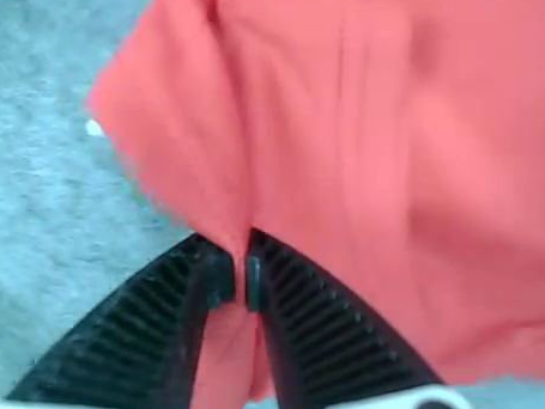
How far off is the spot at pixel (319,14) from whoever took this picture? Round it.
5 inches
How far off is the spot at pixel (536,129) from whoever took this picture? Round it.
6 inches
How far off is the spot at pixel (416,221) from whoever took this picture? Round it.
6 inches
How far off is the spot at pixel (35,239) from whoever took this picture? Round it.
8 inches
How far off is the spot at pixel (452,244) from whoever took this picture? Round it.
7 inches
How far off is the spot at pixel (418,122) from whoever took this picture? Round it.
6 inches
